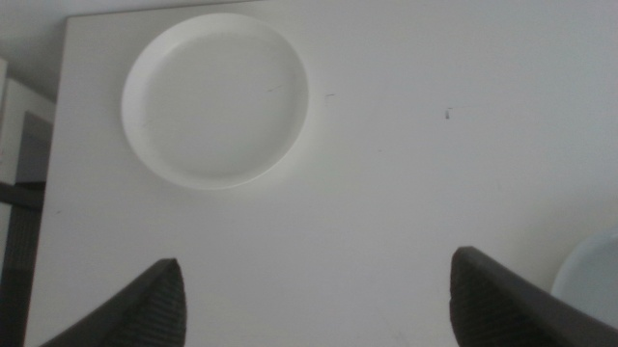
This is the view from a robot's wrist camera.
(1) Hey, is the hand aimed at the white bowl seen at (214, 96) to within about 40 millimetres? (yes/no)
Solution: No
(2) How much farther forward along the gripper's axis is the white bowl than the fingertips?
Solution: Approximately 343 millimetres
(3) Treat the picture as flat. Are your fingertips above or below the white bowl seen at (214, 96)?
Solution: Below
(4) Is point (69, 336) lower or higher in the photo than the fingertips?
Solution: Lower
